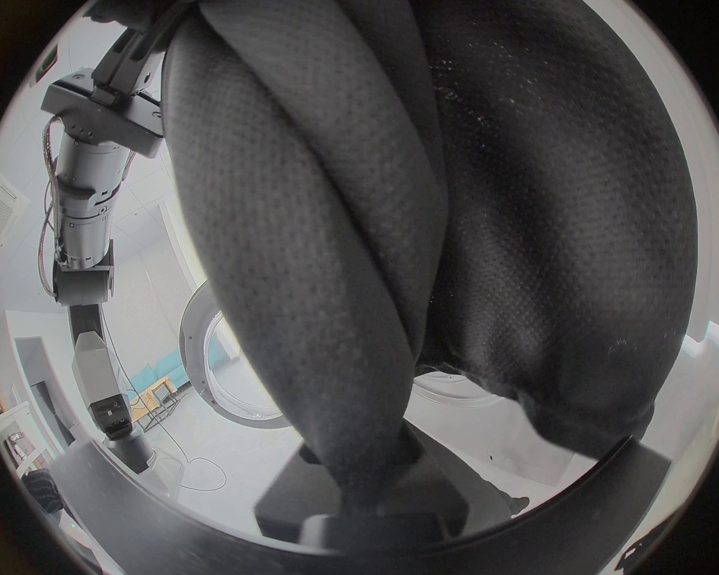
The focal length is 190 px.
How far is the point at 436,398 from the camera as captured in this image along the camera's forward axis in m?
0.354

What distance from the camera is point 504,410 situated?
0.210 metres

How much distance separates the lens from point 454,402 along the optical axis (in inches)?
12.13

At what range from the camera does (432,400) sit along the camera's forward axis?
36.9 cm

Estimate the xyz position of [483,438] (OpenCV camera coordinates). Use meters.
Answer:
(0.241, 0.296, 0.279)

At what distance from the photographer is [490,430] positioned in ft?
0.828

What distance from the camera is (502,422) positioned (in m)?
0.222

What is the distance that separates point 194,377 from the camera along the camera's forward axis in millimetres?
373

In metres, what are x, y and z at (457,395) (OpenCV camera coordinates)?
(0.174, 0.193, 0.296)

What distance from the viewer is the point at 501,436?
0.234 metres

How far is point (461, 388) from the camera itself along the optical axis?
11.10 inches

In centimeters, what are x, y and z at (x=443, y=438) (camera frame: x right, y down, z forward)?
(22.6, 41.0, 41.5)
